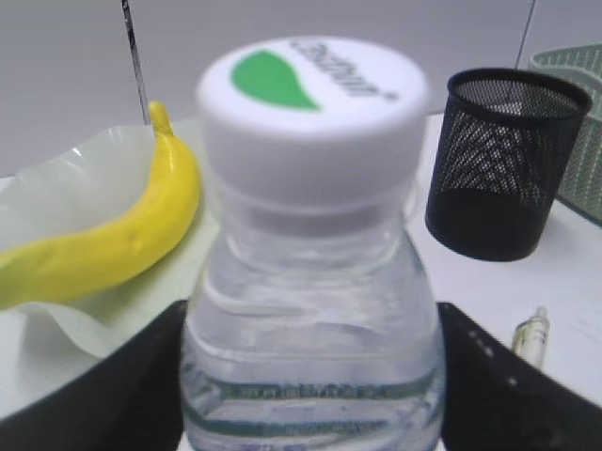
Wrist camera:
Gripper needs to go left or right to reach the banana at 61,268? left
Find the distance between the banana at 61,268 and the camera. 0.220 m
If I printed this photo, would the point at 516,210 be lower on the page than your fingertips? no
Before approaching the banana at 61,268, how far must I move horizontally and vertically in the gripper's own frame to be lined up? 0.116 m to the left / 0.033 m down
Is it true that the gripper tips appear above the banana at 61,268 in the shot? no
